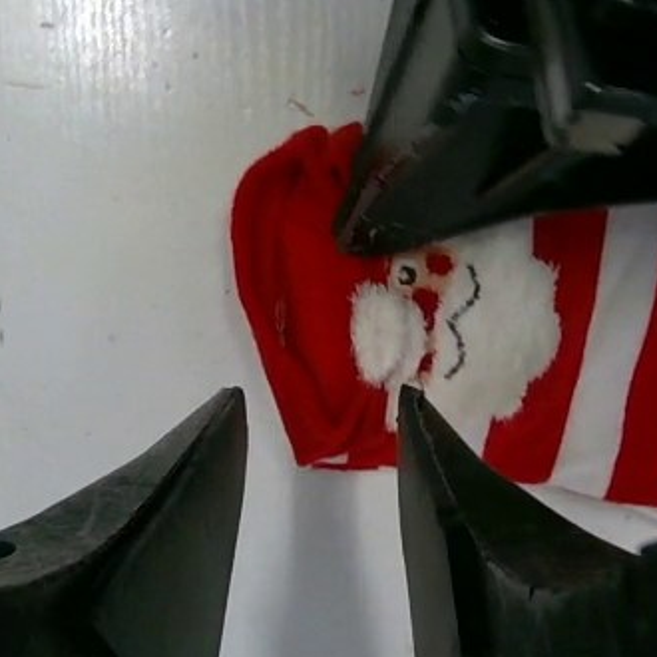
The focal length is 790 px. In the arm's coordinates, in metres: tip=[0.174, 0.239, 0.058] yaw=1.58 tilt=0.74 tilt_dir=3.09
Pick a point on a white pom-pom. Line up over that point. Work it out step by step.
White pom-pom: at (385, 327)
Spot straight below the gripper: (317, 369)
Gap right in the picture ≈ 0.016 m
Gap up in the picture ≈ 0.010 m
Picture right, in the arm's axes = (cos(yaw), sin(yaw)) = (cos(1.58), sin(1.58)) = (-0.009, 1.000)
Picture up, in the arm's axes = (-sin(yaw), cos(yaw)) = (-1.000, -0.009)
Move = gap right × picture right + gap up × picture up = 0.016 × (-0.009, 1.000) + 0.010 × (-1.000, -0.009) = (-0.010, 0.016) m
Goal = tip + move = (0.174, 0.239) + (-0.010, 0.016) = (0.164, 0.255) m
Distance to move = √((-0.010)² + 0.016²) = 0.019 m
Already lined up (within 0.02 m)? 0.019 < 0.02, so yes
